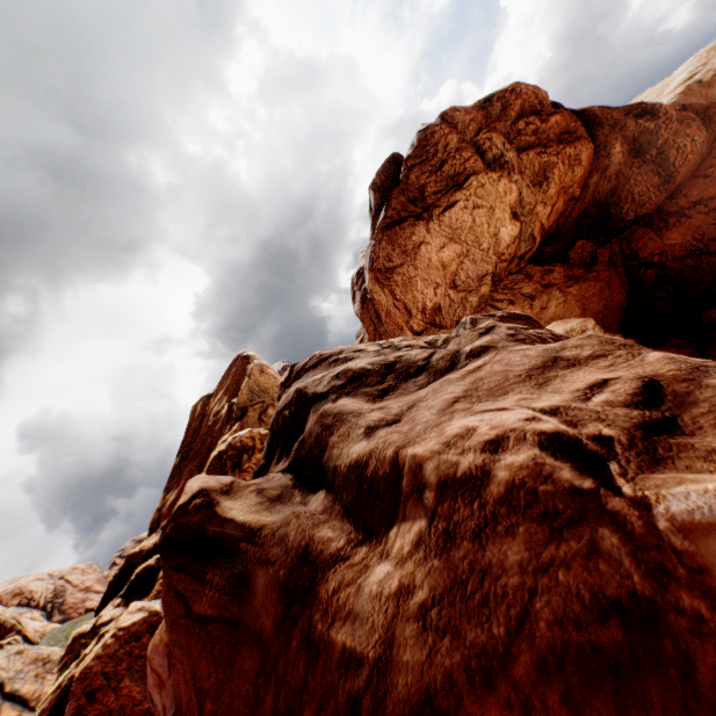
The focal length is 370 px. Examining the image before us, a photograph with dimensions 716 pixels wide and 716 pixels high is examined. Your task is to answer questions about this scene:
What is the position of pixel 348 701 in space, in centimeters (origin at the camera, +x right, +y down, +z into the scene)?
(-11, 424, 463)

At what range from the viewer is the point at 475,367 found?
331 inches

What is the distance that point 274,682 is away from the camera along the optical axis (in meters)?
5.76

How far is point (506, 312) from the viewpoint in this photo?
48.2 ft

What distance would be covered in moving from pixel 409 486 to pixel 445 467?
0.68m

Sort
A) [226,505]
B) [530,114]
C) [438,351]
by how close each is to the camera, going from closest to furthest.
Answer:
1. [226,505]
2. [438,351]
3. [530,114]

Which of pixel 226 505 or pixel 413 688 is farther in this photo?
pixel 226 505

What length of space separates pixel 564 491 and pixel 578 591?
937 mm

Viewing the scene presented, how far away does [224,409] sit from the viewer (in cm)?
2622

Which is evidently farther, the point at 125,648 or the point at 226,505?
the point at 125,648

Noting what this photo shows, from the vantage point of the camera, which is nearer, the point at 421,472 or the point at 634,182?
the point at 421,472

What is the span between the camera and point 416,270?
2975 cm

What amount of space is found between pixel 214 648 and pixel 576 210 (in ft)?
119

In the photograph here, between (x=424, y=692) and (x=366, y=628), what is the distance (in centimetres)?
107

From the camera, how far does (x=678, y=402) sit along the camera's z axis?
5016 mm

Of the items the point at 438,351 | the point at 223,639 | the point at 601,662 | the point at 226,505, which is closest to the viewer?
the point at 601,662

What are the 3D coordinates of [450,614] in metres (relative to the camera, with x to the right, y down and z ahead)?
(1.03, 2.85, 4.15)

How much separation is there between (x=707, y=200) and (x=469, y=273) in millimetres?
21551

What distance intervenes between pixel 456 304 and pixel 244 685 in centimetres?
2775

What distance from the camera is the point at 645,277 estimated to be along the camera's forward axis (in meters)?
33.2

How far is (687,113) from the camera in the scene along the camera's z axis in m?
28.7

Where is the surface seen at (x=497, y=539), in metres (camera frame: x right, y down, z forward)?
(1.59, 2.06, 4.25)

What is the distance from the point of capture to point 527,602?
12.2 ft
